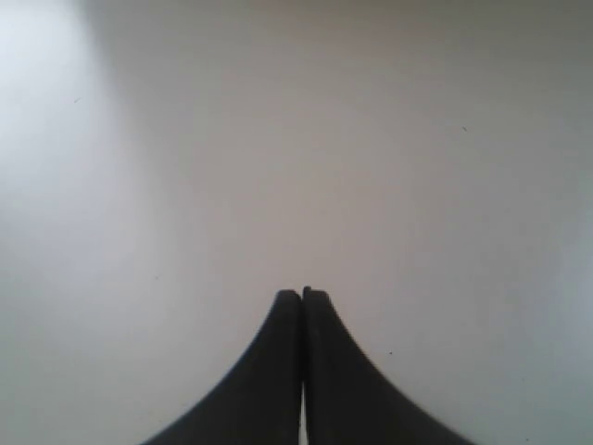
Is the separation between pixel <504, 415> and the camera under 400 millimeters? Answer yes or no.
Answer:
yes
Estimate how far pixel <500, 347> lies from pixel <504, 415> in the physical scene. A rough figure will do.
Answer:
roughly 37 millimeters
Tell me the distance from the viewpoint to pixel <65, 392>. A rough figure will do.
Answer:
roughly 231 millimeters
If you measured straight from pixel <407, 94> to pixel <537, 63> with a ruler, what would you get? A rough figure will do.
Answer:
roughly 149 millimeters
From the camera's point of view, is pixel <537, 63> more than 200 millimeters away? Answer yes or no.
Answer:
yes
